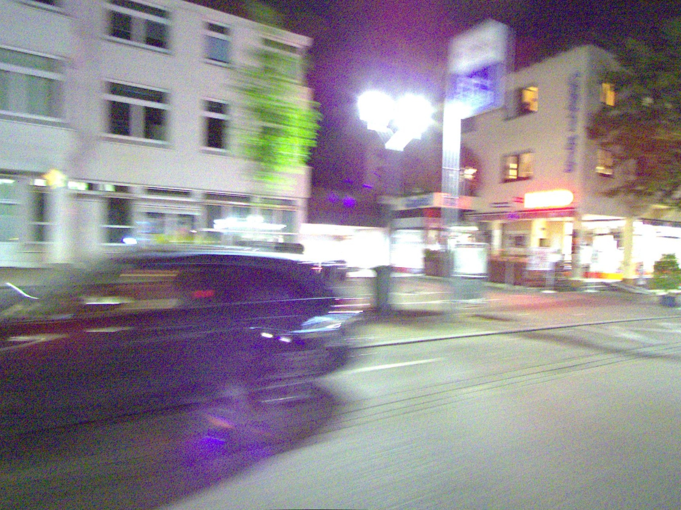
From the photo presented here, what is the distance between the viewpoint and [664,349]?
24.6ft

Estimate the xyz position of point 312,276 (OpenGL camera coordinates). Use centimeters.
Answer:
(-30, -21, -437)

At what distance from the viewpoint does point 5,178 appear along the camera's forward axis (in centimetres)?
1505

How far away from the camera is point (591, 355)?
6.68 m

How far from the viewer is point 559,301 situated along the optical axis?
1305 centimetres

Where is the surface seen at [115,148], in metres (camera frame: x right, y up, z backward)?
(-9.07, 4.13, -16.43)

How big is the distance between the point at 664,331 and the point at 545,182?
39.2 feet

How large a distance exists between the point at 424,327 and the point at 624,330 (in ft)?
14.3

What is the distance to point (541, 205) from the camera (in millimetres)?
19694

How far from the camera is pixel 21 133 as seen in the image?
13760 mm

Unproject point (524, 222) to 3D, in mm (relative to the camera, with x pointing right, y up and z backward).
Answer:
(10187, 1722, -23928)

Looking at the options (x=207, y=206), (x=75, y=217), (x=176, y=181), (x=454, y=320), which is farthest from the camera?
(x=207, y=206)

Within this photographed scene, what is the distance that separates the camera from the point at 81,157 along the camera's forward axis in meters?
15.8

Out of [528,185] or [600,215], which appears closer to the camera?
[528,185]

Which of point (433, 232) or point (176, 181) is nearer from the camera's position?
point (176, 181)

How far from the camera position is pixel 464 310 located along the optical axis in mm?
10145

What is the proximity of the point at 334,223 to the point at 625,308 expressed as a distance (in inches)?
662

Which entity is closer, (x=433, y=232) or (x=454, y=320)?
(x=454, y=320)

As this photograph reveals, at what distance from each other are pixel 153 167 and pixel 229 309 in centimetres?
1568

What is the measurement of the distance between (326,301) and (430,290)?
10.4 m

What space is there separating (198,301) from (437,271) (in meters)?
18.4

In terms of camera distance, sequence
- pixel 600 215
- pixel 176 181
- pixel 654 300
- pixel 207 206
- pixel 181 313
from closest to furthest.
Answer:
pixel 181 313 → pixel 654 300 → pixel 176 181 → pixel 207 206 → pixel 600 215

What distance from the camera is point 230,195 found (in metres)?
20.8
